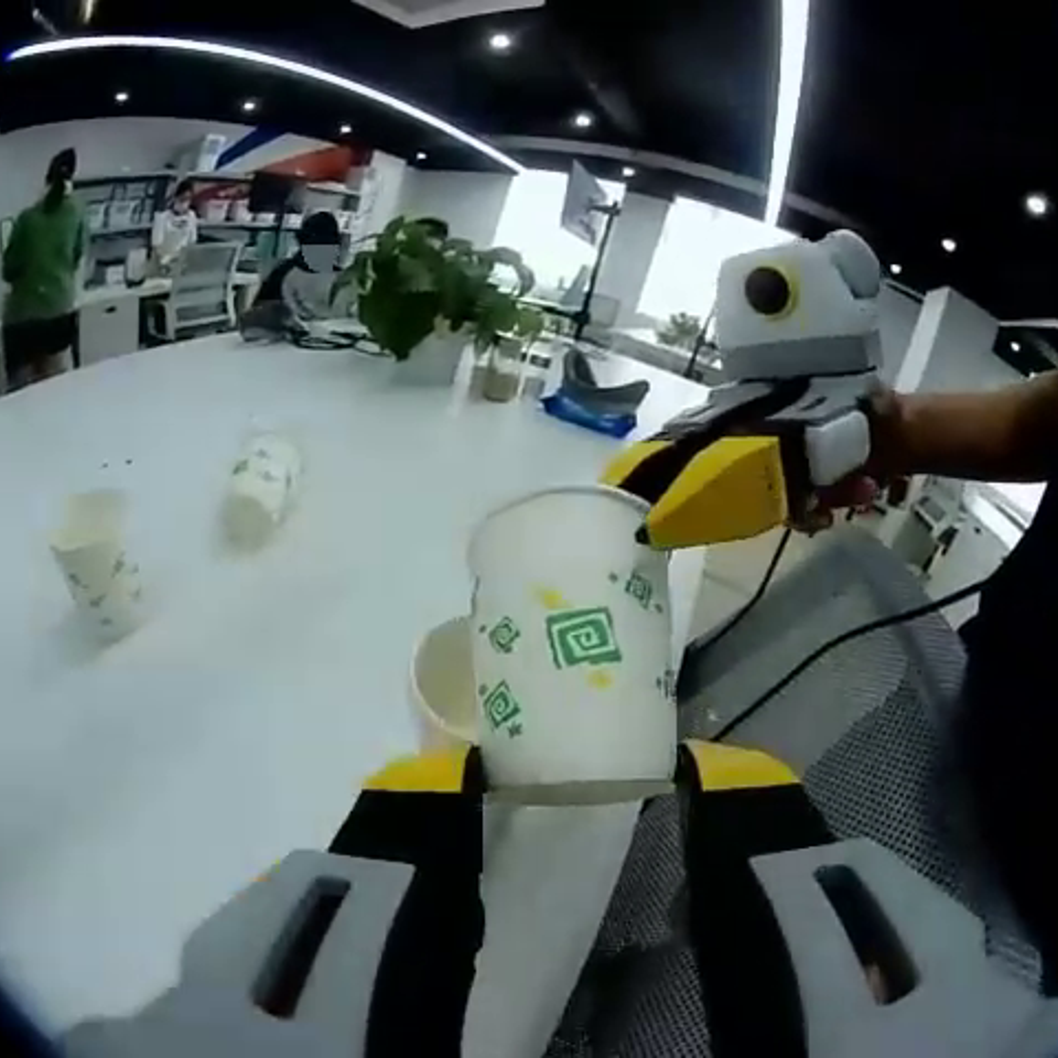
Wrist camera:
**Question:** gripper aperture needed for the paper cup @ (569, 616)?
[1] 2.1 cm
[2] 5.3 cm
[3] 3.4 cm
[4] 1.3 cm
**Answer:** 2

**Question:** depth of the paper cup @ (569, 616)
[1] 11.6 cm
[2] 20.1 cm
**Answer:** 1

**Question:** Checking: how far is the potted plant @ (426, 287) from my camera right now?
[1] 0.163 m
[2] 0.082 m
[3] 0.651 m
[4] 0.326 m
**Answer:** 3

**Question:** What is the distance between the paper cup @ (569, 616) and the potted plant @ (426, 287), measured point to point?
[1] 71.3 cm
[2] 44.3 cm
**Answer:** 1

